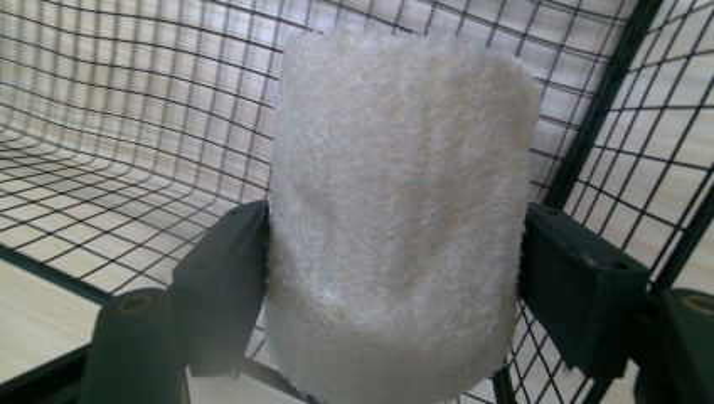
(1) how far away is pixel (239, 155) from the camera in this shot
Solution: ~0.183 m.
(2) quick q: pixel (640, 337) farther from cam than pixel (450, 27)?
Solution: No.
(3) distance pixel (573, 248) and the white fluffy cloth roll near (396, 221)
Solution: ~0.037 m.
